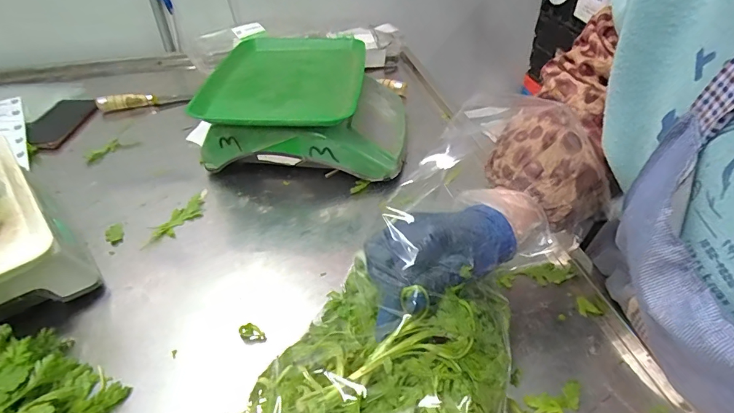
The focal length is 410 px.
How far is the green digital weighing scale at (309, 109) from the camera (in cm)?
66.5
